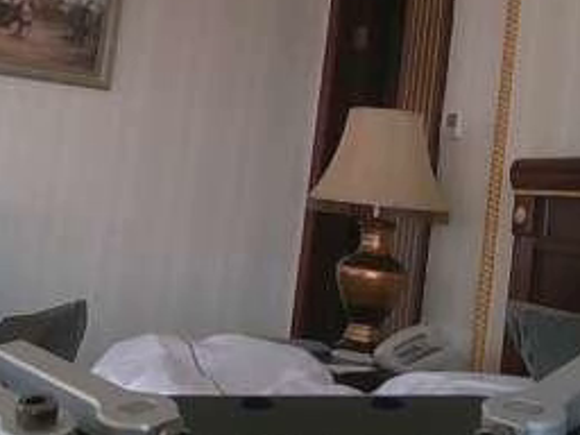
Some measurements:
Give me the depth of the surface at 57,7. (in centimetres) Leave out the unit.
364.2

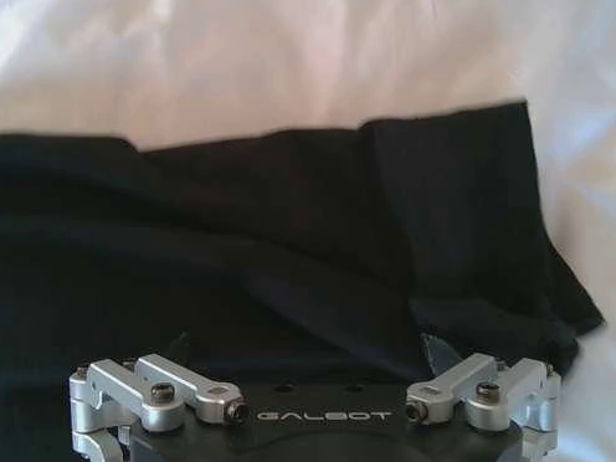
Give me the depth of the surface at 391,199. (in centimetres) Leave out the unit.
24.1

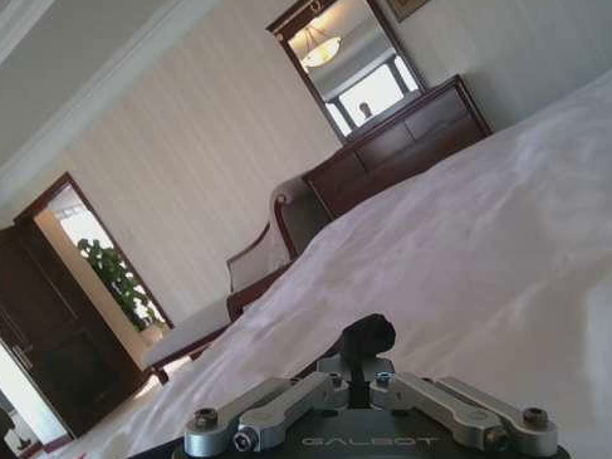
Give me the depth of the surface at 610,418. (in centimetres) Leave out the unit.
20.7

